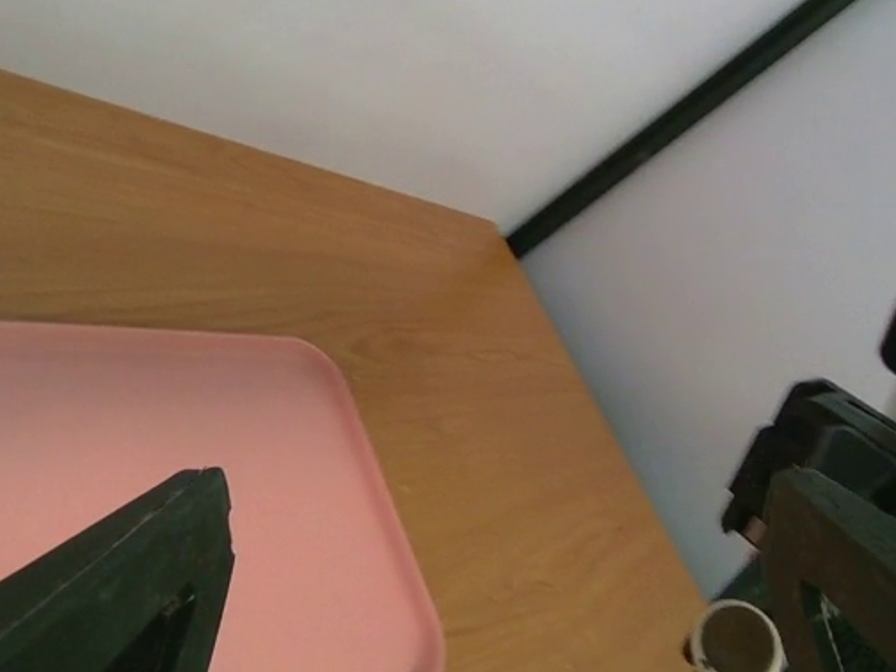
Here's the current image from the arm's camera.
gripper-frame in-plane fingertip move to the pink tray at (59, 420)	left: 20 centimetres and down: 12 centimetres
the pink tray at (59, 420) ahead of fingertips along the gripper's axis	18 centimetres
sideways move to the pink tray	left: 20 centimetres
